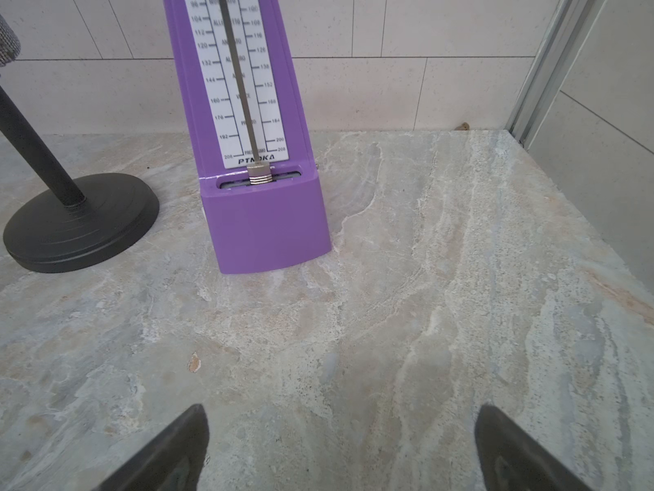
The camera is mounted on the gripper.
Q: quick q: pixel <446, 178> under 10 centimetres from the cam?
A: no
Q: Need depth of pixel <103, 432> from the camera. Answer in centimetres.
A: Maybe 15.8 centimetres.
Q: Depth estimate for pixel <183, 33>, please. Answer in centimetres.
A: Somewhere near 17.3 centimetres.
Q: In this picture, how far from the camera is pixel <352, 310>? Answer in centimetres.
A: Pixel <352, 310> sits about 20.0 centimetres away.
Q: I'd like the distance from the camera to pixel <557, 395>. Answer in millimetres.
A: It's about 154 millimetres away.
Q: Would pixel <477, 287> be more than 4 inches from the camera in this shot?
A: yes
